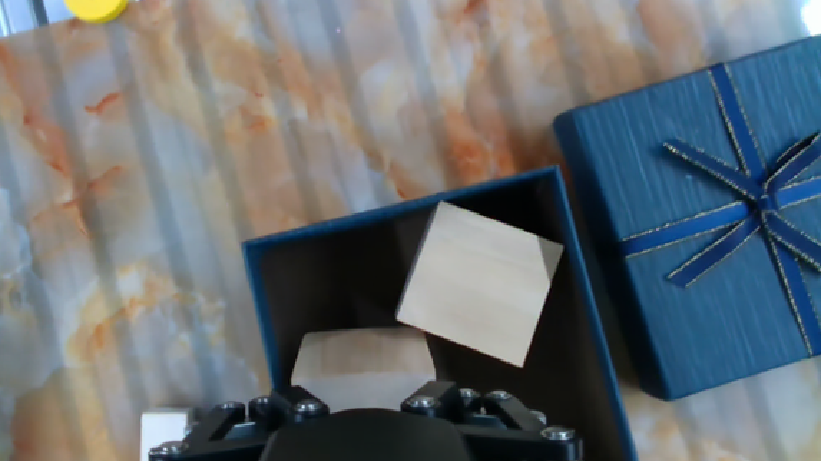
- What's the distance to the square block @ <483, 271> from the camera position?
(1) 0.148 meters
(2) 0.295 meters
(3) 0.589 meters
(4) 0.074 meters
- 2
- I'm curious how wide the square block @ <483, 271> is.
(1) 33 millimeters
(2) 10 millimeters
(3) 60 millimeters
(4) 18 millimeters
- 3
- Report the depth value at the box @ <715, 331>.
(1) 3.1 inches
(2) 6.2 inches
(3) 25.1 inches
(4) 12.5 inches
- 4
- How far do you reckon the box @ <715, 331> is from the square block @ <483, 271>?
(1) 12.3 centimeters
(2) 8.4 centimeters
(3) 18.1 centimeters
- 1
